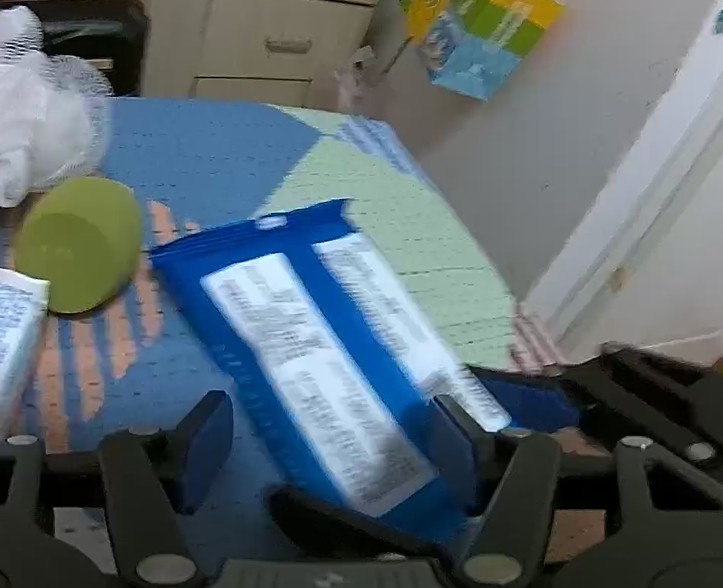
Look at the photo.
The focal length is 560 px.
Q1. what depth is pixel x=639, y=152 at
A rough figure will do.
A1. roughly 0.61 m

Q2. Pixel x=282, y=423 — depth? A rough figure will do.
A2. roughly 0.15 m

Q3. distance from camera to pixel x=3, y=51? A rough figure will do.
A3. roughly 0.15 m

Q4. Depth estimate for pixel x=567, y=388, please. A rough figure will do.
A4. roughly 0.17 m

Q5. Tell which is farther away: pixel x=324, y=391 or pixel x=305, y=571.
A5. pixel x=324, y=391

